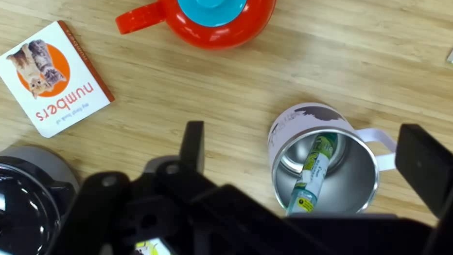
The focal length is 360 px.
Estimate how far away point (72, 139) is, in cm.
41.0
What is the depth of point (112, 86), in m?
0.393
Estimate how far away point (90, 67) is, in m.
0.382
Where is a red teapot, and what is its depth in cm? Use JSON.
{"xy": [260, 7], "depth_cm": 29.2}
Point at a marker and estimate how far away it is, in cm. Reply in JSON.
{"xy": [311, 173], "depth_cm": 31.3}
